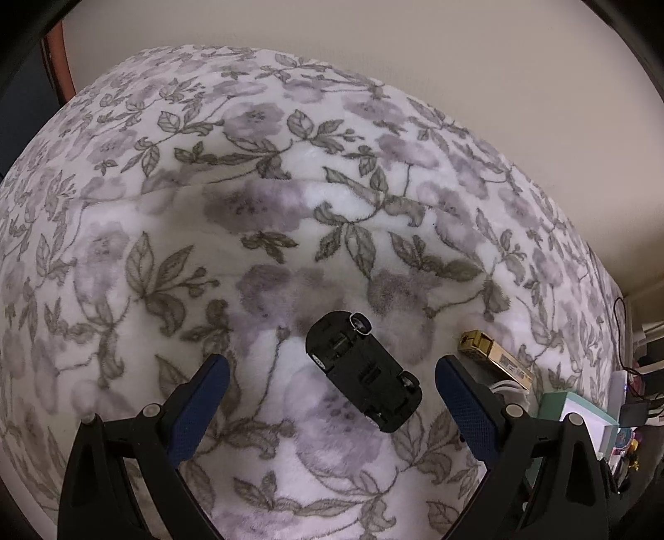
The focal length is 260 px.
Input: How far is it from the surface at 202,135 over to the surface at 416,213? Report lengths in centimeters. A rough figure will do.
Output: 21 centimeters.
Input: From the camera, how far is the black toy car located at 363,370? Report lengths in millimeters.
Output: 129 millimeters.
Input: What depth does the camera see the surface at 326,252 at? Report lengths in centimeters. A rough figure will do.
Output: 17 centimeters.
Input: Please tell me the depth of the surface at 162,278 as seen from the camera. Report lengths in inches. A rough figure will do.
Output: 6 inches.
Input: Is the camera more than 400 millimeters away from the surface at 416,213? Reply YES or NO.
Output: NO.
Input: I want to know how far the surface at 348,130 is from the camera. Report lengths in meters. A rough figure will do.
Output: 0.22 meters.
